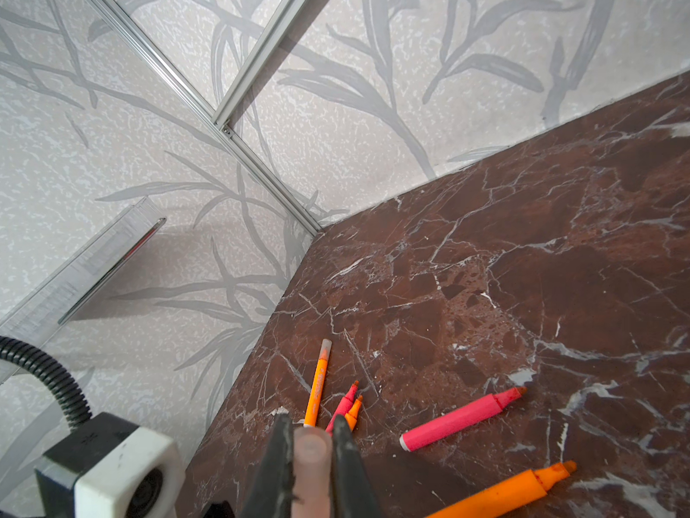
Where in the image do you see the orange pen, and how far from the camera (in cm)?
(504,493), 22.9 cm

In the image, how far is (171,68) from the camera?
2.184 ft

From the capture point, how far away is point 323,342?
482 mm

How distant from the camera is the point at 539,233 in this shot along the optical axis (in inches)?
14.69

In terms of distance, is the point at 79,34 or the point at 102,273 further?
the point at 79,34

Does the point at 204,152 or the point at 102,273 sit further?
the point at 204,152

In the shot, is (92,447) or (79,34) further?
(79,34)

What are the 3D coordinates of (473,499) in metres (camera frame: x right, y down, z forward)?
(0.097, 0.173, 0.236)

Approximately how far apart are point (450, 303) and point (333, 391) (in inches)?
7.77

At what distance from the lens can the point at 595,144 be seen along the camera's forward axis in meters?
0.405

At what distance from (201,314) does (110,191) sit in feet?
1.048

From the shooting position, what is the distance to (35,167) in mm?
485

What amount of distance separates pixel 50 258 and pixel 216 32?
53.6cm

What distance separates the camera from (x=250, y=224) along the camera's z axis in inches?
30.73

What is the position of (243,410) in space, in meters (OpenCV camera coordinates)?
(-0.196, 0.269, 0.530)

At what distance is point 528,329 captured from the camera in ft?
1.013

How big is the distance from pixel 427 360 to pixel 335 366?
152 millimetres

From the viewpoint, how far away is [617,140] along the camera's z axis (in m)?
0.388

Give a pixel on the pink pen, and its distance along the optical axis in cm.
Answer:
(459,419), 28.1 cm

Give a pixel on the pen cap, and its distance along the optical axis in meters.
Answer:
(310, 467), 0.069 meters
